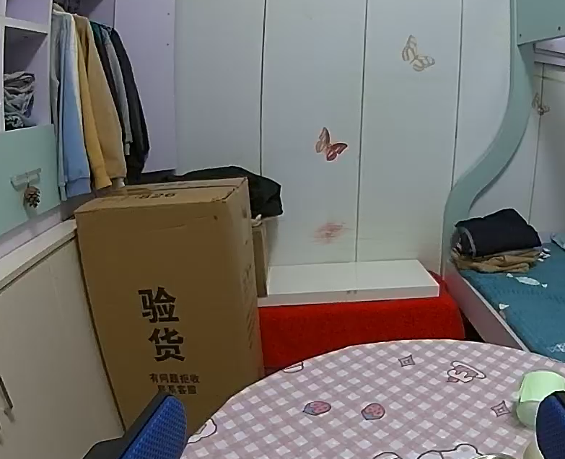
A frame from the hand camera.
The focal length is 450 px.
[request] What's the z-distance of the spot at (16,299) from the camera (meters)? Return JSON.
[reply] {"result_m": 0.84}
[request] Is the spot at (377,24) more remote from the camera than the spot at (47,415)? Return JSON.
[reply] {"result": true}
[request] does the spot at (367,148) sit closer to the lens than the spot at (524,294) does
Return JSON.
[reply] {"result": false}
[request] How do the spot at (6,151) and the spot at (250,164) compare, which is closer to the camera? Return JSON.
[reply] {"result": "spot at (6,151)"}
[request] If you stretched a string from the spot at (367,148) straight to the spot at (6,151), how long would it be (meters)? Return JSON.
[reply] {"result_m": 1.33}
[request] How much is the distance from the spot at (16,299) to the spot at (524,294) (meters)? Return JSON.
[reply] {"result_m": 1.52}
